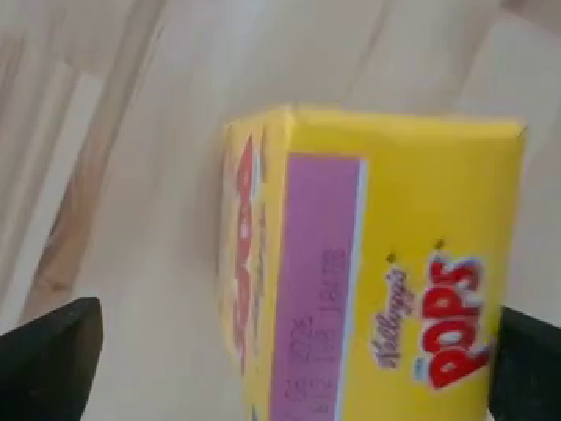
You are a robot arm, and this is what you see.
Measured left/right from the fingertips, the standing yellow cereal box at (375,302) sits 1 centimetre to the right.
